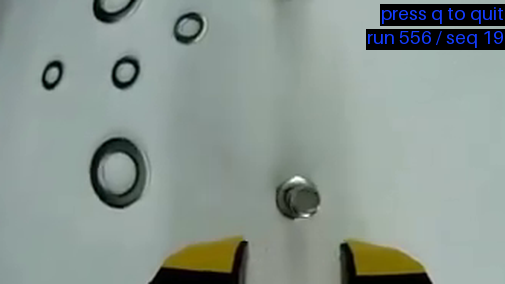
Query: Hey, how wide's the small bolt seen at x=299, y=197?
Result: 0.8 inches.
